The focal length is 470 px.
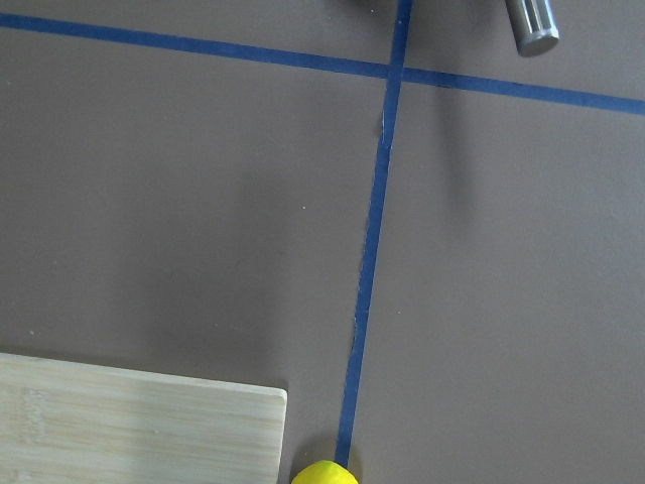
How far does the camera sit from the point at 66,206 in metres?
0.336

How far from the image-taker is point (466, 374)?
0.336m

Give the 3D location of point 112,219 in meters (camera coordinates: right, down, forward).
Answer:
(-0.152, -0.015, 0.336)

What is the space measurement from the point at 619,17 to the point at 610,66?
0.036 m

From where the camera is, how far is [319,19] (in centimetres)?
33.6

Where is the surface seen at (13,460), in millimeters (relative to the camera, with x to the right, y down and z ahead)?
(-215, 152, 321)

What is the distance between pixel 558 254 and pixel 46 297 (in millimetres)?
371

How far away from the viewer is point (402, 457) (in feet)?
1.102

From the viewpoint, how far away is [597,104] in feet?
1.104

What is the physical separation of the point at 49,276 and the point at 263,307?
0.511 feet

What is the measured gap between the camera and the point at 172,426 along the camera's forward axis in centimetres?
32.3

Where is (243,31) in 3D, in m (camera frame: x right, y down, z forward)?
(-0.058, -0.151, 0.336)

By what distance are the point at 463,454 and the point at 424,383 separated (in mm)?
58

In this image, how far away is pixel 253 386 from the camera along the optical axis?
1.085 feet

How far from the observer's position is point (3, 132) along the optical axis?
1.103ft

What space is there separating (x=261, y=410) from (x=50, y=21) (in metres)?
0.318

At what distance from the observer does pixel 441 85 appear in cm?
33.6

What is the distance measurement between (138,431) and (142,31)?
283 millimetres
